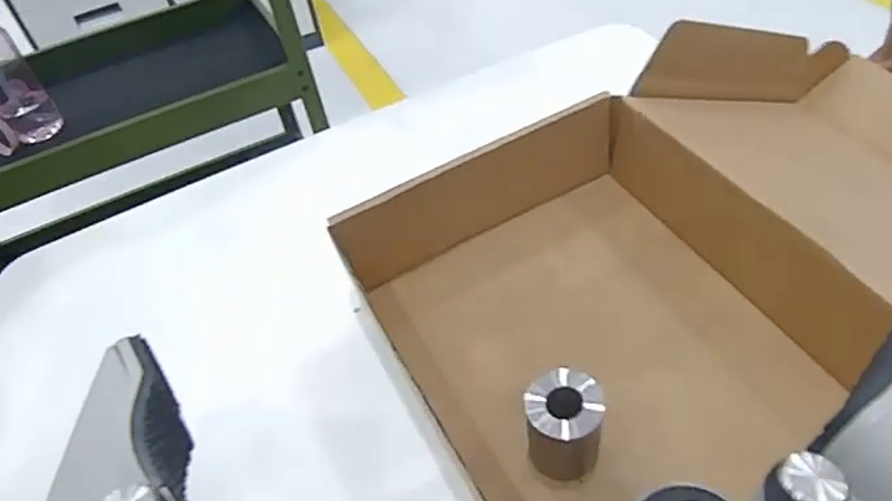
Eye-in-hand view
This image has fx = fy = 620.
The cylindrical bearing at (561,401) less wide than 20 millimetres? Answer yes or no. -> no
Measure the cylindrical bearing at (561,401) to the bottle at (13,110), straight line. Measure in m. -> 0.996
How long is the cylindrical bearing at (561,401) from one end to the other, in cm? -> 5.8
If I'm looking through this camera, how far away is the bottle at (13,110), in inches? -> 35.0
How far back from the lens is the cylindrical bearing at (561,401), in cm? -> 30.3
